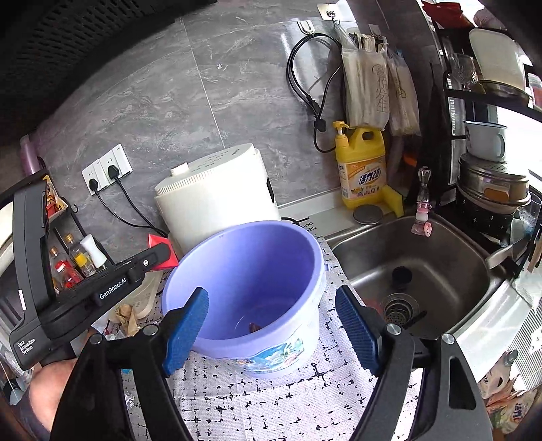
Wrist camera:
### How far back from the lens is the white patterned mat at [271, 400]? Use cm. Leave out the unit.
22.5

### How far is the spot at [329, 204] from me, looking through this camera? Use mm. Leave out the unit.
592

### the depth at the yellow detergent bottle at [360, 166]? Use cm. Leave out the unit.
47.8

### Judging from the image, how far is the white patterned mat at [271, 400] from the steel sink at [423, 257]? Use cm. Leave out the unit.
52.0

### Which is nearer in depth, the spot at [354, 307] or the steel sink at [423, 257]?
spot at [354, 307]

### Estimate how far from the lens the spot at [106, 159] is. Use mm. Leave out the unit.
414

